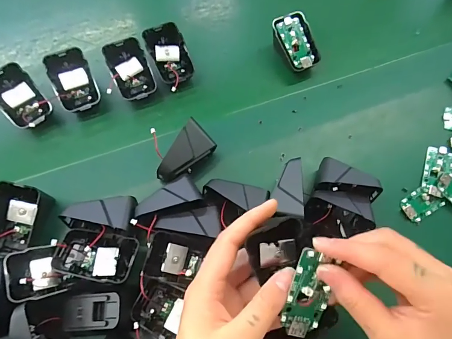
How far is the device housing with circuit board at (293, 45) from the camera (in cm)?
42.7
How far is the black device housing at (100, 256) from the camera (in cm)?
31.4
